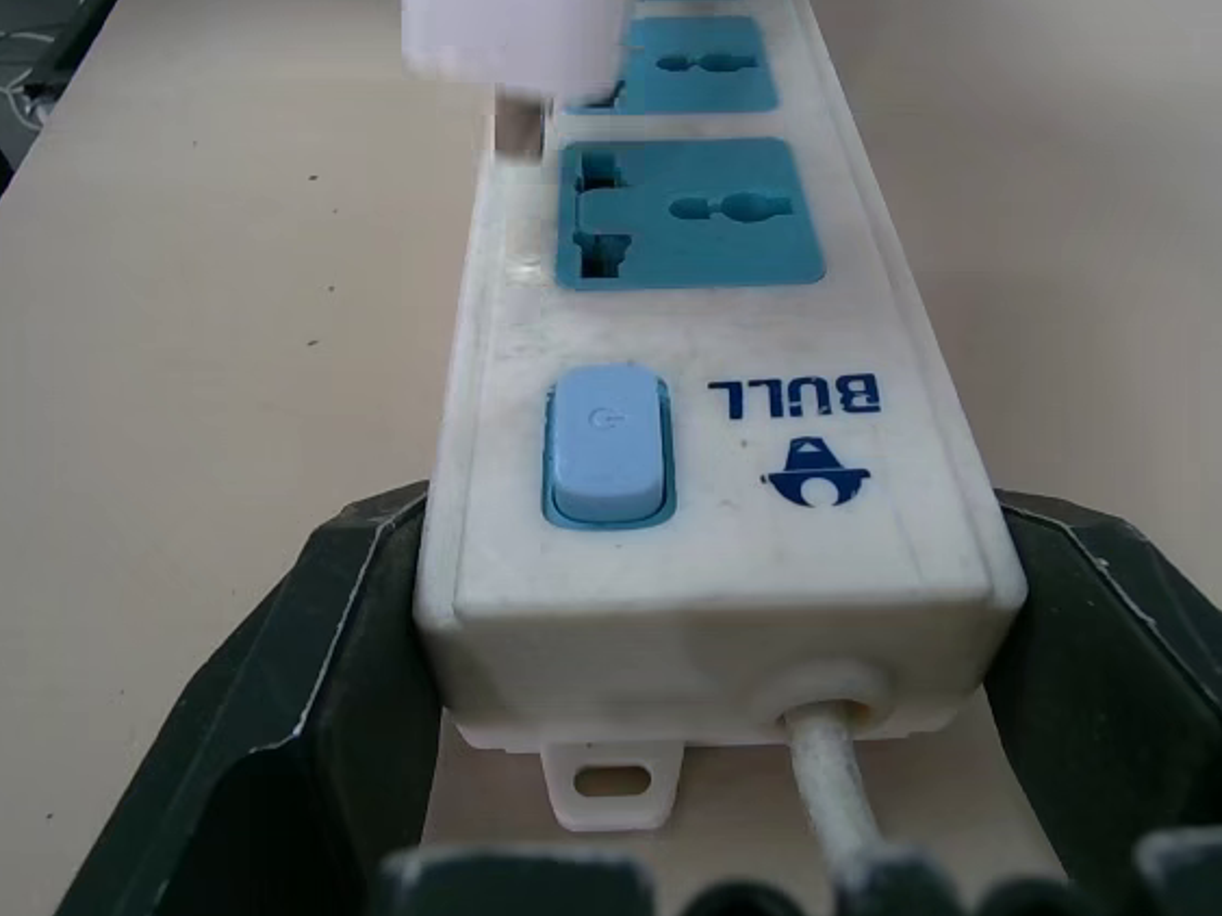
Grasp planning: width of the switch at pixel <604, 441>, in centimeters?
roughly 1.2 centimeters

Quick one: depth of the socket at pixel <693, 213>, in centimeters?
roughly 10.9 centimeters

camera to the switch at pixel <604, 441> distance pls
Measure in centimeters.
roughly 7.9 centimeters

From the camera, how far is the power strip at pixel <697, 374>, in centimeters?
roughly 8.8 centimeters

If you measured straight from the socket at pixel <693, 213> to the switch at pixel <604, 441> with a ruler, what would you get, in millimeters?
roughly 42 millimeters

